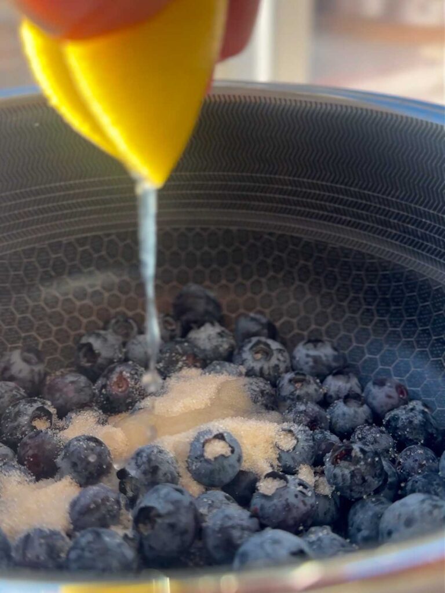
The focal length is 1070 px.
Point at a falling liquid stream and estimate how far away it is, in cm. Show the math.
Pixel: (149, 274)
Edges: (145, 180), (152, 392)
Span in pixels = √((152 − 145)² + (392 − 180)²) = 212 px
True span ≈ 5.7 cm
Depth = focal length × true span ÷ span in pixels = 1070 × 5.7 ÷ 212 = 28.8 cm
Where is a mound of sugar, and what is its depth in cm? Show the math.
Pixel: (186, 406)
Edges: (116, 427), (243, 387)
Span in pixels = √((243 − 116)² + (427 − 387)²) = 133 px
True span ≈ 3.8 cm
Depth = focal length × true span ÷ span in pixels = 1070 × 3.8 ÷ 133 = 30.6 cm
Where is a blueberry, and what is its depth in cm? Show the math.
Pixel: (271, 550)
Edges: (235, 555), (307, 545)
Span in pixels = √((307 − 235)² + (555 − 545)²) = 73 px
True span ≈ 1.6 cm
Depth = focal length × true span ÷ span in pixels = 1070 × 1.6 ÷ 73 = 23.5 cm
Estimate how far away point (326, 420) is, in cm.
30.5
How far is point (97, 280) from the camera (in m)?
0.346
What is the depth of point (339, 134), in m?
0.325
